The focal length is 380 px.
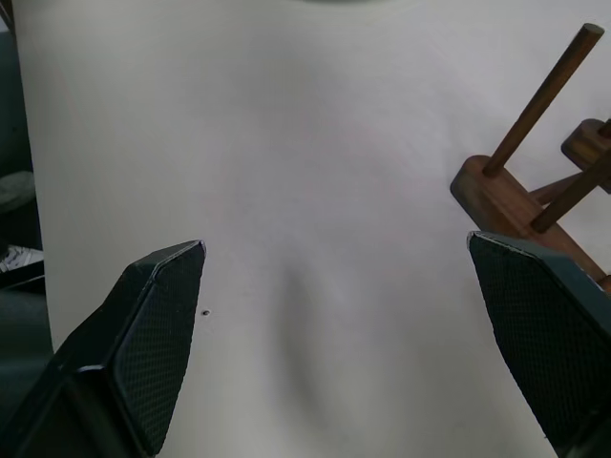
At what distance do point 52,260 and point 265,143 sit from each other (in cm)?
12.4

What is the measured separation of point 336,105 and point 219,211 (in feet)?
0.356

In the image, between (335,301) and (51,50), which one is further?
(51,50)

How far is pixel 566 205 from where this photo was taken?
0.569ft

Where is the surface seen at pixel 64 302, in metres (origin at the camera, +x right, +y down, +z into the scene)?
(-0.104, 0.033, 0.164)

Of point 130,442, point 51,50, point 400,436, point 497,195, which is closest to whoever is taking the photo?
point 130,442

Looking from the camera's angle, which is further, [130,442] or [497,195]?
[497,195]

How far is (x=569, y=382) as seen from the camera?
0.064m

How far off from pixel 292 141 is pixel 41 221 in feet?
0.455

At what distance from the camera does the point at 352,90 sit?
253mm

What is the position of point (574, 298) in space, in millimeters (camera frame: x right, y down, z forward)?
(47, 12, 64)

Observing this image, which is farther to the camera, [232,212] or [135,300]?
[232,212]

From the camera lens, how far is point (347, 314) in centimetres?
16.6

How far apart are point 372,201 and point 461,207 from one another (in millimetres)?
49

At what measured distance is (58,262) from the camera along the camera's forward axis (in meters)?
0.176

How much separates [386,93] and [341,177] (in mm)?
85

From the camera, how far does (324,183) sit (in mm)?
206

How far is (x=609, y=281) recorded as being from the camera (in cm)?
16.2

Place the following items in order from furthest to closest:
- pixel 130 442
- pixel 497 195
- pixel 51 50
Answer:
pixel 51 50 → pixel 497 195 → pixel 130 442

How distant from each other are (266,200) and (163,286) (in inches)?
5.01

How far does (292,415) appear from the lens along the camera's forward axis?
142 mm

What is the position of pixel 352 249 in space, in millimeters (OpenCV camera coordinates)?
(26, 10, 184)

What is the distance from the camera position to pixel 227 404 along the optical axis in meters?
0.142
